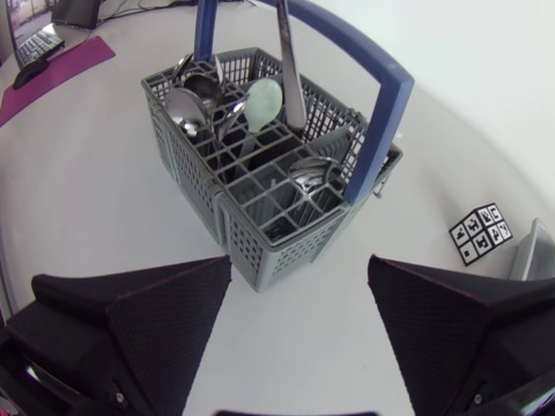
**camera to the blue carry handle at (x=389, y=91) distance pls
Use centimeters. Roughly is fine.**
~11cm.

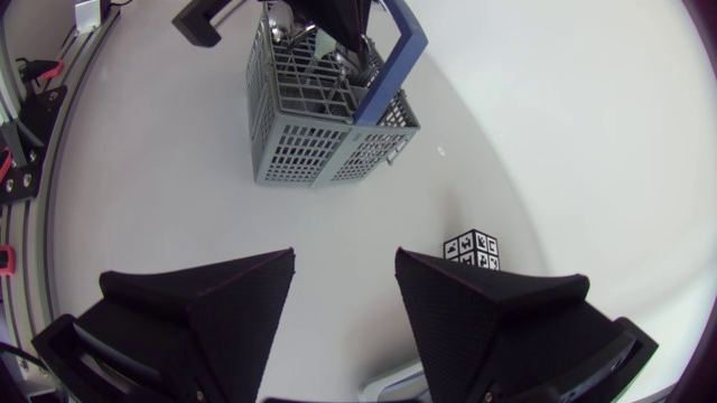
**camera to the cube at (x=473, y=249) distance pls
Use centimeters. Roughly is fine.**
~30cm.

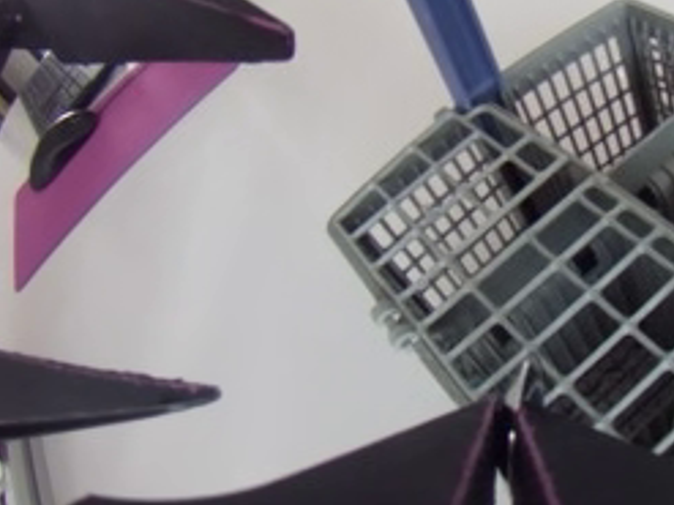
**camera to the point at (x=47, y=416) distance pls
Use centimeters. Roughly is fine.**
~10cm.

